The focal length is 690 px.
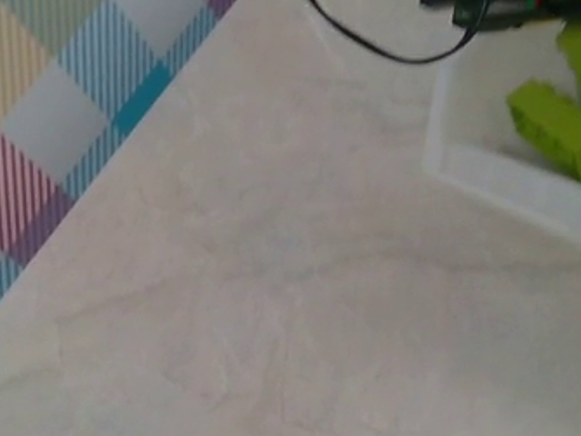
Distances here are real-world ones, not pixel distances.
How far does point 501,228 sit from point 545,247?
2.9 centimetres

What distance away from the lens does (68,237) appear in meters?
0.603

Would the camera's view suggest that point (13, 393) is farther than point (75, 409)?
Yes

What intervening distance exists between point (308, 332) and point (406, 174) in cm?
12.5

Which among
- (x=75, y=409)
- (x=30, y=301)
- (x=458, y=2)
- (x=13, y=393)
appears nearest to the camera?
(x=458, y=2)

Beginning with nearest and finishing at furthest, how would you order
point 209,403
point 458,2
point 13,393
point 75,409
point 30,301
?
point 458,2 < point 209,403 < point 75,409 < point 13,393 < point 30,301

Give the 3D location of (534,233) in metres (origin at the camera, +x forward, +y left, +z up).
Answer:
(0.386, -0.135, -0.010)

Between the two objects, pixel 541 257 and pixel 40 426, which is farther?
pixel 40 426

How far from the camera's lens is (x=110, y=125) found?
72.1 cm

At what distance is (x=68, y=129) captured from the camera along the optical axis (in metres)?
0.688

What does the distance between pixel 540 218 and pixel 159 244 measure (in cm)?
29.5

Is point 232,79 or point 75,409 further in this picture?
point 232,79

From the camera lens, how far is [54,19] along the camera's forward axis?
25.74 inches

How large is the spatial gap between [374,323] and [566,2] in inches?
7.60

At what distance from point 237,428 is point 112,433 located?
9.9 centimetres

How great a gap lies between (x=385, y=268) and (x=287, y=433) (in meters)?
0.116

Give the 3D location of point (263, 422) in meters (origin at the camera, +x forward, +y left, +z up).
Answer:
(0.390, 0.016, -0.120)

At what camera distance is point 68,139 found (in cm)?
69.0

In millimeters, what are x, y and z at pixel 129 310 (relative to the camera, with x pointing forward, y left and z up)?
(506, 121, -70)

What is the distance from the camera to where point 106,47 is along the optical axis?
699mm

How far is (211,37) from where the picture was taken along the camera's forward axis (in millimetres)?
692

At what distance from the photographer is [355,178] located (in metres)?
0.479

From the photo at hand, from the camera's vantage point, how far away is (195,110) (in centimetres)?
62.8
